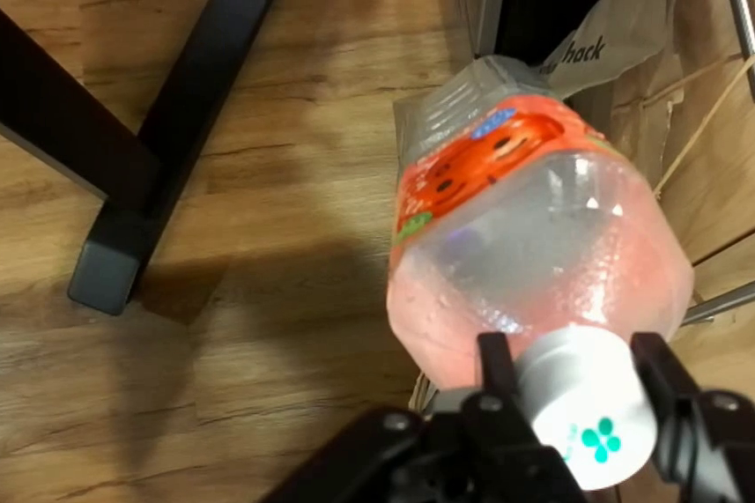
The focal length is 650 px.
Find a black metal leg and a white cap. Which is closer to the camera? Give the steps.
Black metal leg: at (181, 117), depth ≈ 91.1 cm
White cap: at (584, 402), depth ≈ 14.5 cm
Compare the depths: 14.5 < 91.1
Closer to the camera: white cap
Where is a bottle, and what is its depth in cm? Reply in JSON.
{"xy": [537, 256], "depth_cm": 18.1}
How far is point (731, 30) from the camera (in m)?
0.383
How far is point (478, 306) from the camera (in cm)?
18.6
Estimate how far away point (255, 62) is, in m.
1.008
